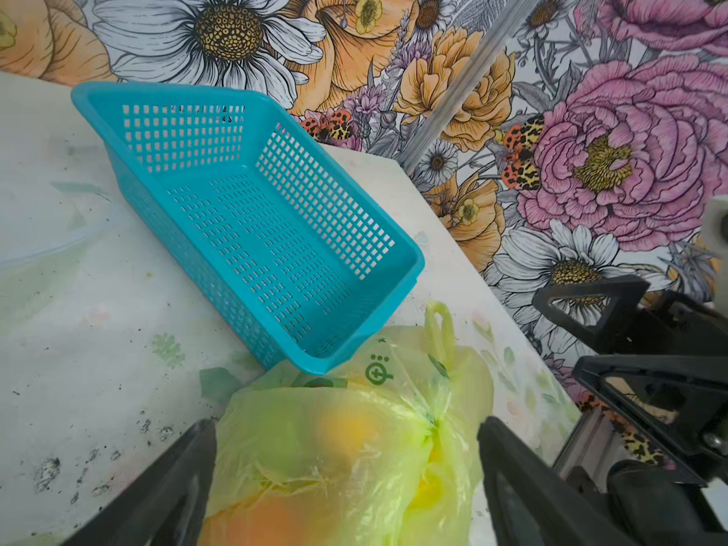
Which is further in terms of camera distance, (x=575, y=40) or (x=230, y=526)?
(x=575, y=40)

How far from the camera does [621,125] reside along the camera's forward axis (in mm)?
602

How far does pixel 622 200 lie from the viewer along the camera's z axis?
2.008ft

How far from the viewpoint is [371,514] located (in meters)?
0.179

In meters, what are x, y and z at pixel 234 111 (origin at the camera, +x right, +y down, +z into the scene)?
(-0.188, -0.218, 0.427)

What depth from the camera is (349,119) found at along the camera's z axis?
0.724m

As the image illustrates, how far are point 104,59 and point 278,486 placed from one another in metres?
0.575

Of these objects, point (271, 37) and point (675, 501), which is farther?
point (271, 37)

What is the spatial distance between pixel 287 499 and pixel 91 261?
0.938 feet

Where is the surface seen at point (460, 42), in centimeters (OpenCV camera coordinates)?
(22.4, -50.4, 71.1)

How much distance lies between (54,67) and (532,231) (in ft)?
2.968

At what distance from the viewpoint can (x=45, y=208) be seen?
0.294 m

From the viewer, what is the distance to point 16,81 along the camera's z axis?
1.170 feet

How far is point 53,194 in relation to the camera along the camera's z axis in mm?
307

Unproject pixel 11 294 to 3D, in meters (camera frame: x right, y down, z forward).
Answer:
(-0.296, 0.017, 0.243)

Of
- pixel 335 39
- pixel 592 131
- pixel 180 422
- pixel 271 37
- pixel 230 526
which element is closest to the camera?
pixel 230 526

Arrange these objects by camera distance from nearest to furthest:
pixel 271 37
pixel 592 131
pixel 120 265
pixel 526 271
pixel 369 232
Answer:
pixel 120 265
pixel 369 232
pixel 271 37
pixel 592 131
pixel 526 271

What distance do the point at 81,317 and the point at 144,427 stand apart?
0.109 metres

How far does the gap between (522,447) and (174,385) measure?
291mm

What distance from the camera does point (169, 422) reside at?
0.256 meters

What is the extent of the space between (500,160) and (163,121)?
71.5 cm

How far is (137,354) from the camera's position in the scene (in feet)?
0.882

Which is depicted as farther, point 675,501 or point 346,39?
point 346,39
